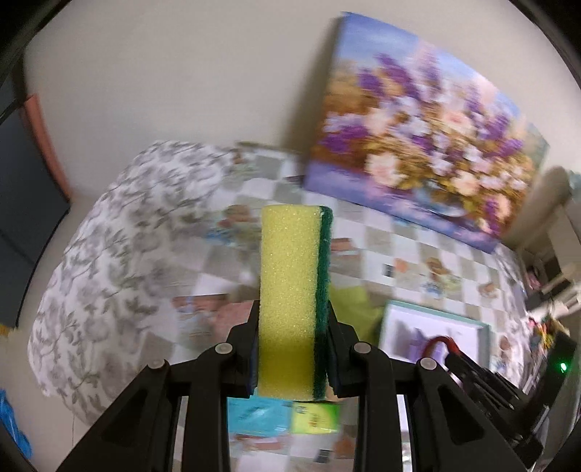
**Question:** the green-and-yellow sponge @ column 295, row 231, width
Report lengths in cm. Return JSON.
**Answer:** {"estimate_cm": 2.9}

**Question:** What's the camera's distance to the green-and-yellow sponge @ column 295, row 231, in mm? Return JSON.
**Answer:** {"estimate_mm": 95}

